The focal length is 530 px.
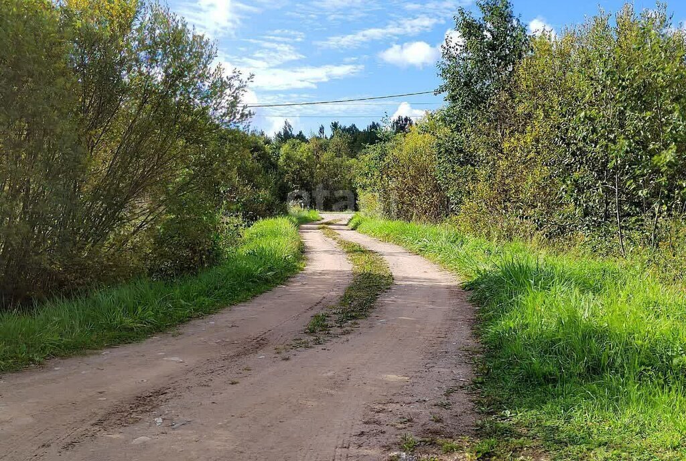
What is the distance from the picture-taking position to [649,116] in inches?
382

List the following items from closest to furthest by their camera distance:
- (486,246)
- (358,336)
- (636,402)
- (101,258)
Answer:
(636,402) < (358,336) < (101,258) < (486,246)

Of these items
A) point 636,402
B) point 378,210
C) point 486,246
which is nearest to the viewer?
point 636,402

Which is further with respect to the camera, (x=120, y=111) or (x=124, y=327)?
(x=120, y=111)

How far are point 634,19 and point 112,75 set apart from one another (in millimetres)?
12626

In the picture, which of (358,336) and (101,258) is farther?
(101,258)

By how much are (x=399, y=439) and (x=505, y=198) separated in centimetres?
1186

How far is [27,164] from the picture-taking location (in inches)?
296

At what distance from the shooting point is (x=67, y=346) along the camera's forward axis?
6.18m

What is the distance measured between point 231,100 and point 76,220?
350 centimetres

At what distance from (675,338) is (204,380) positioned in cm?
472

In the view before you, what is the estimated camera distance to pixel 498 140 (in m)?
15.6

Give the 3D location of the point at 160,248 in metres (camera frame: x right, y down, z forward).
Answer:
(-3.36, 0.33, 9.71)

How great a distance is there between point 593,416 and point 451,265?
9065mm

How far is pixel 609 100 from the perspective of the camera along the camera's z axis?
10648 mm

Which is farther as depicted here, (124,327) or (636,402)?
(124,327)

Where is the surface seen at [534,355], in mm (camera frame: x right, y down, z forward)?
(1956, 1273, 5371)

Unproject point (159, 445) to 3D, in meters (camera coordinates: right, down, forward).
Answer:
(-1.26, 1.48, 3.62)

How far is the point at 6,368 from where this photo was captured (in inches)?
214

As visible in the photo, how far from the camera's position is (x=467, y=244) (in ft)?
47.6

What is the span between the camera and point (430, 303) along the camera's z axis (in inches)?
353

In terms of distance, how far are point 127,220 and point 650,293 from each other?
814 cm

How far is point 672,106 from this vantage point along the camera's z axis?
9.42 metres
